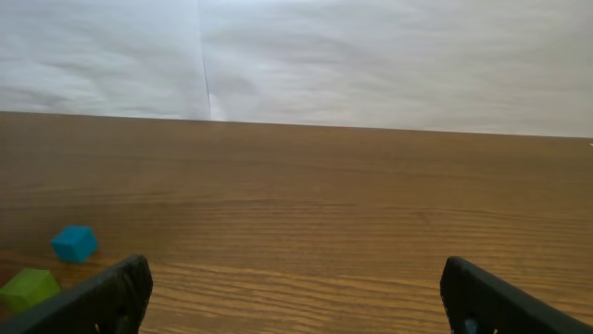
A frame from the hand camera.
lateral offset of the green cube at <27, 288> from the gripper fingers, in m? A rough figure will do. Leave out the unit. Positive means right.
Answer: -0.23
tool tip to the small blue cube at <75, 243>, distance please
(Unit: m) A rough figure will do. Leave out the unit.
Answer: 0.31
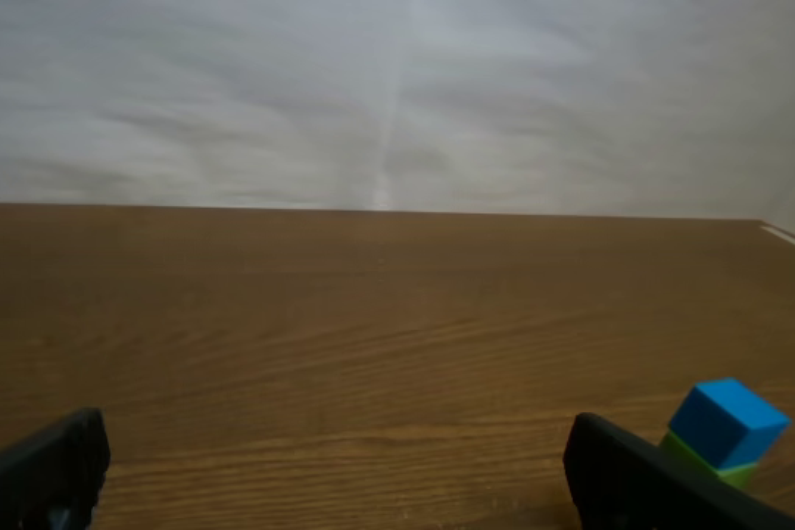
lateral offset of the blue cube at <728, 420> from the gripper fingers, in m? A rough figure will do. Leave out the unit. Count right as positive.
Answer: 0.21
